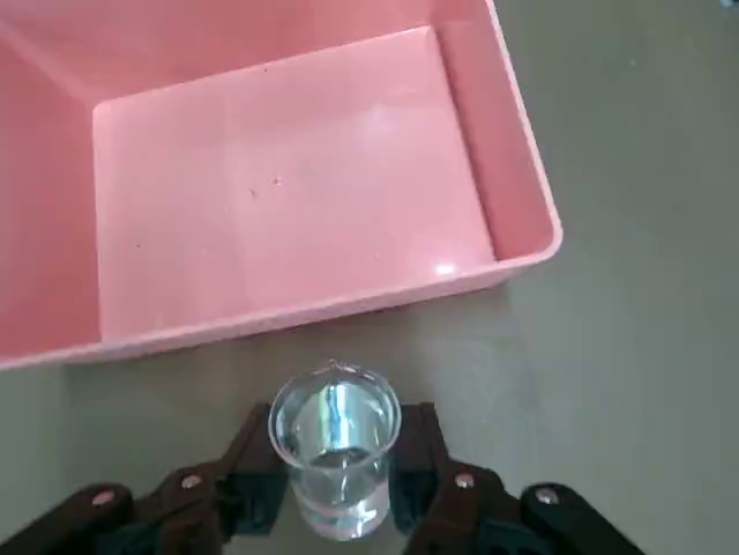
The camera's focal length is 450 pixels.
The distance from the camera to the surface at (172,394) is 324mm.
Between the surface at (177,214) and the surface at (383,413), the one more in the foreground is the surface at (383,413).
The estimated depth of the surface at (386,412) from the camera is 132mm.
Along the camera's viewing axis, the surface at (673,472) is 283mm out.
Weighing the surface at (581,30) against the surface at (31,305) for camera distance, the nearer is the surface at (31,305).
